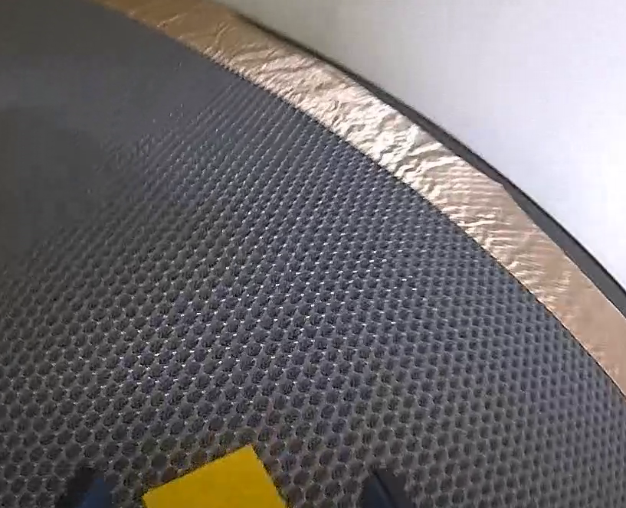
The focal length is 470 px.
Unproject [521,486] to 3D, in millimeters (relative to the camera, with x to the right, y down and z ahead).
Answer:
(87, 86, 158)

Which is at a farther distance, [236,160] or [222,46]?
[222,46]

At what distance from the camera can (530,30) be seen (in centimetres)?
23.8

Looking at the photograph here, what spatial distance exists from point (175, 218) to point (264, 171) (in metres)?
0.058

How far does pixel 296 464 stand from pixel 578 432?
13.2 centimetres

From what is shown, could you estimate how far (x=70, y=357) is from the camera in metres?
0.160

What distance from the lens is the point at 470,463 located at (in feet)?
0.525

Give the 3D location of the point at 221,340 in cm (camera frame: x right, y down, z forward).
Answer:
(-3.5, 3.3, 17.6)

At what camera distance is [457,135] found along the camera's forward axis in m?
0.313

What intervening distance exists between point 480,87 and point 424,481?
0.242 meters

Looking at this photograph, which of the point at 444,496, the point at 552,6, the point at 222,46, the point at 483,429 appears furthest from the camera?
the point at 222,46

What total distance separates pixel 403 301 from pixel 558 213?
14.7cm

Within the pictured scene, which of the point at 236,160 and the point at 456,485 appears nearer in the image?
the point at 456,485

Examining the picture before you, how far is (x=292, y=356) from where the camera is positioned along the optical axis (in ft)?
0.578

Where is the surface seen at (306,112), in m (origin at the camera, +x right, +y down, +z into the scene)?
(-0.002, -0.093, 0.300)

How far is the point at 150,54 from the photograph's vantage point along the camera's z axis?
338 mm

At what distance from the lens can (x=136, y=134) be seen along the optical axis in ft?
0.850

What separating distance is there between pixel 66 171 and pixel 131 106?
0.240 ft

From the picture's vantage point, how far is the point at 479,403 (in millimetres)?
179

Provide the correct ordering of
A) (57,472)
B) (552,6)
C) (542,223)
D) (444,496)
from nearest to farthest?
(57,472) → (444,496) → (552,6) → (542,223)

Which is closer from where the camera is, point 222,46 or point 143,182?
point 143,182

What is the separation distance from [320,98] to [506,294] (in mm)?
179

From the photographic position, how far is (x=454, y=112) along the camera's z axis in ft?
1.008
